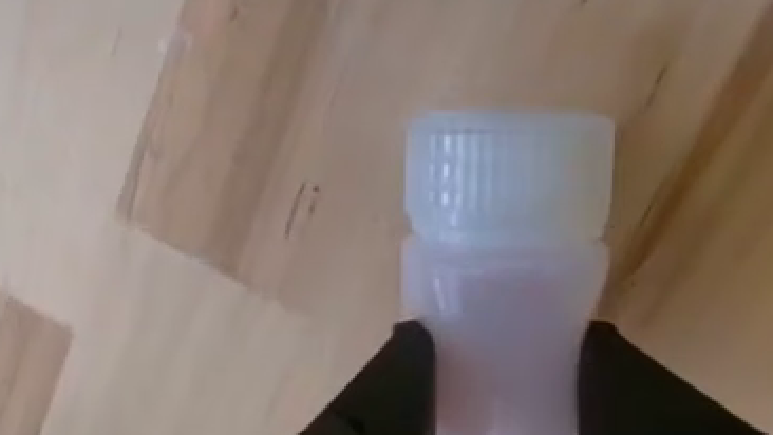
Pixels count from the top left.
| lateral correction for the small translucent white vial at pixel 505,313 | 0.1cm to the right. |
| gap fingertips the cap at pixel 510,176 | 3.0cm. |
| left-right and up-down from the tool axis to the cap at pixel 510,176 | 0.1cm to the right; 2.9cm up. |
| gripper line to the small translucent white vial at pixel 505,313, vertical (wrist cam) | 0.9cm up. |
